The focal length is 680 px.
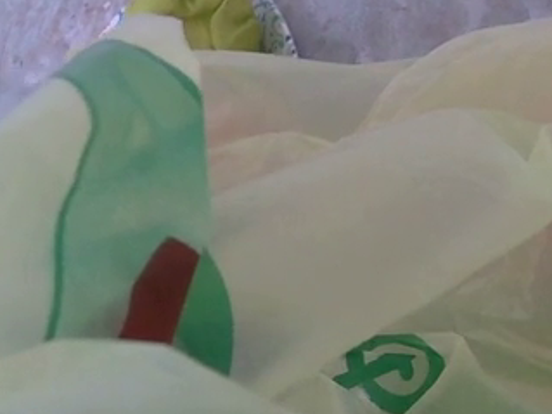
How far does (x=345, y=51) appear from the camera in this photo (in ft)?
1.07

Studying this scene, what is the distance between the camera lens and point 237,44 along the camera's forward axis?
32.7 cm

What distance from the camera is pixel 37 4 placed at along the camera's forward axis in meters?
0.59

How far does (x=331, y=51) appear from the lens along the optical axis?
0.33m

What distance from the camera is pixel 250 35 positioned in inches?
13.09

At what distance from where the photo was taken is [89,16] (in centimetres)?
51.8

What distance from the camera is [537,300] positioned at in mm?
195

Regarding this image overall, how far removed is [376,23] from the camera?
314 mm

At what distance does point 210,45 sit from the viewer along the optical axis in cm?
32.3
